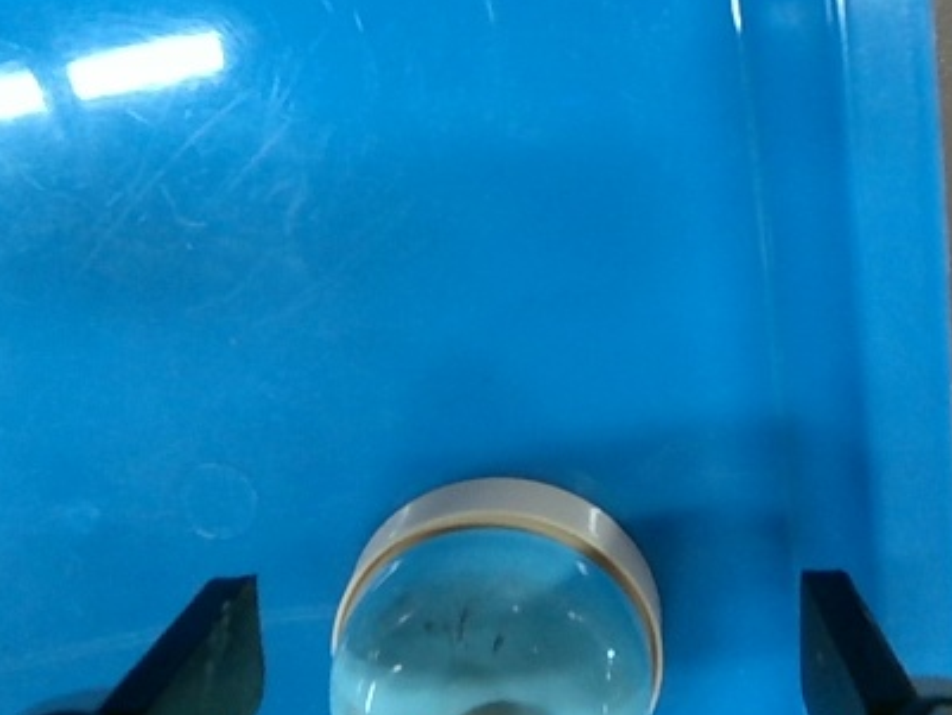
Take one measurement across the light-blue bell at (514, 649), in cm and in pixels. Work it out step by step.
Real size ≈ 6.0 cm
Edge pixels: (331, 649), (663, 649)
Apparent size = 663 - 331 = 332 px
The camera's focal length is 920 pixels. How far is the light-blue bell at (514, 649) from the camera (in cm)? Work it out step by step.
Distance = focal length * real size / apparent size = 920 * 6.0 / 332 = 16.6 cm
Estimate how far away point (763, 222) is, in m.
0.168
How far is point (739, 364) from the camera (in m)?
0.174
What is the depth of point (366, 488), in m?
0.182
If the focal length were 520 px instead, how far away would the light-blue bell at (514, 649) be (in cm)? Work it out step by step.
Distance = focal length * real size / apparent size = 520 * 6.0 / 332 = 9.4 cm
